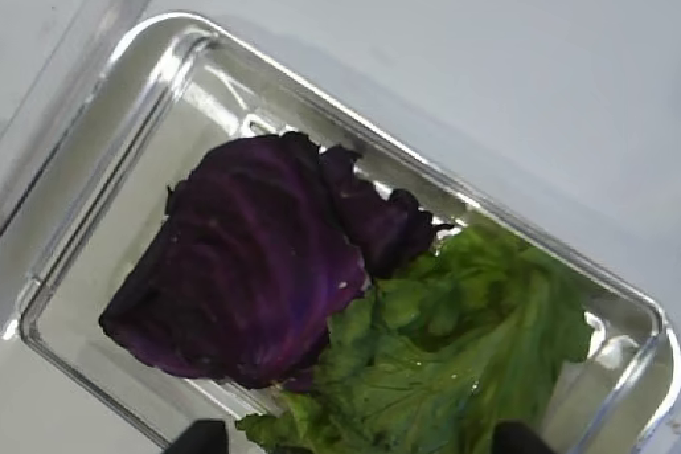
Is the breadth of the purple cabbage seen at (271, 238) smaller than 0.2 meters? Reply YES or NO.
YES

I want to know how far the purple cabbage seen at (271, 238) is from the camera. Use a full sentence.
Relative to the camera, the purple cabbage seen at (271, 238) sits at a depth of 0.236 meters.

